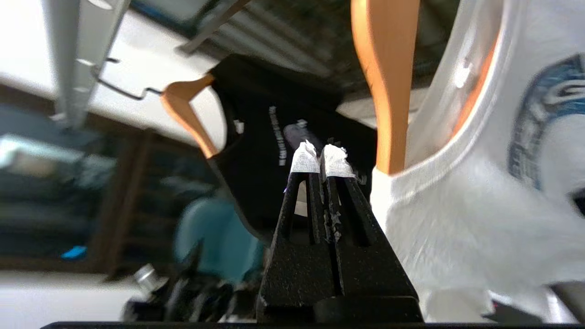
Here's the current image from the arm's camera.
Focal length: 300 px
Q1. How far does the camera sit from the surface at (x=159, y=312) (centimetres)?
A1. approximately 64.5 centimetres

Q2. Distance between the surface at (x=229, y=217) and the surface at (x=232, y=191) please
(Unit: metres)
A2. approximately 1.216 metres

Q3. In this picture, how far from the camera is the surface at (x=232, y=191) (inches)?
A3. approximately 20.4 inches

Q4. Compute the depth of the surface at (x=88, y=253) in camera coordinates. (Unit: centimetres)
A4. approximately 145.4 centimetres

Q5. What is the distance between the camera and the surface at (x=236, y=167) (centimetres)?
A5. approximately 53.8 centimetres

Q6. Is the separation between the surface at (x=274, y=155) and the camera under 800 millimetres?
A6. yes

